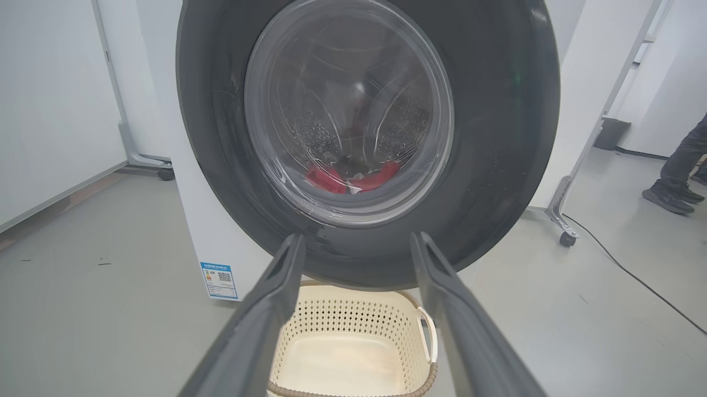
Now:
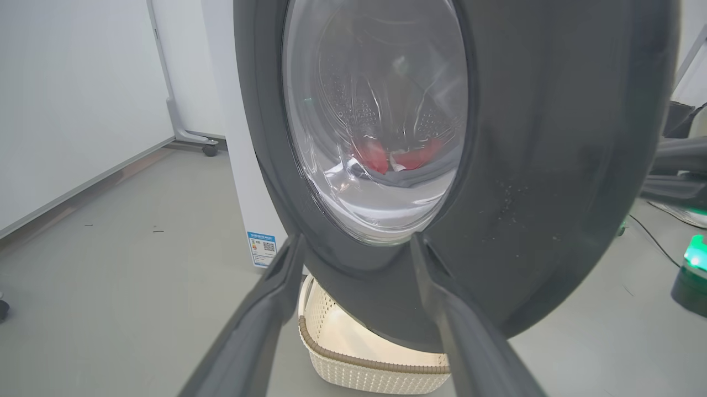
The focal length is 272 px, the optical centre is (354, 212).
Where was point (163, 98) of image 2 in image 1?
[114, 122]
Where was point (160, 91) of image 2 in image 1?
[112, 114]
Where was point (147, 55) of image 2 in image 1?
[97, 77]
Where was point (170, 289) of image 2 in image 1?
[116, 328]
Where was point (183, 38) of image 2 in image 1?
[137, 60]
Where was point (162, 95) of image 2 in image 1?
[113, 118]
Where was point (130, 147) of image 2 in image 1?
[76, 173]
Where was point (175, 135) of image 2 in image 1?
[128, 160]
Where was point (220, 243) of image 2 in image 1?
[174, 274]
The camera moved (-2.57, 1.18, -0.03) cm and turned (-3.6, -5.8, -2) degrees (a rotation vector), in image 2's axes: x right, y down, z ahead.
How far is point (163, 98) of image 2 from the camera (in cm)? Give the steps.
Match in image 1: (114, 122)
Lens distortion: too large to triangulate
Depth ≈ 91.2 cm
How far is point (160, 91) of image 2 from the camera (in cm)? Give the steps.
Match in image 1: (112, 114)
Lens distortion: too large to triangulate
Depth ≈ 89.6 cm
